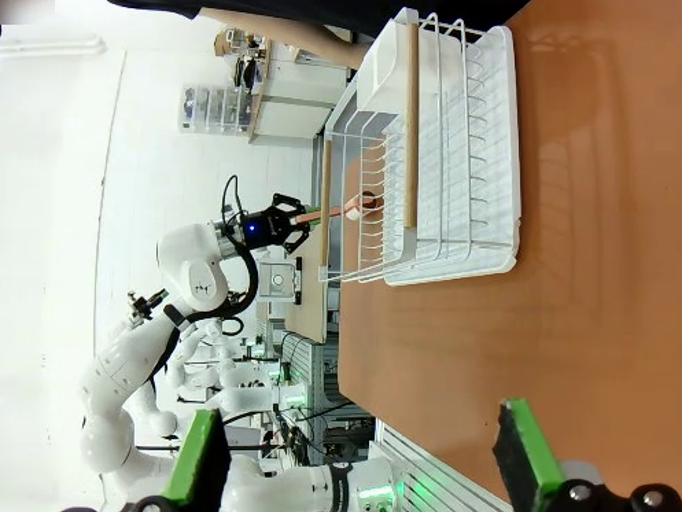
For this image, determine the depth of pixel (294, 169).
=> 4.159m
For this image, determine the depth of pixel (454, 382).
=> 0.711m
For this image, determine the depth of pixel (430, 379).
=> 0.801m
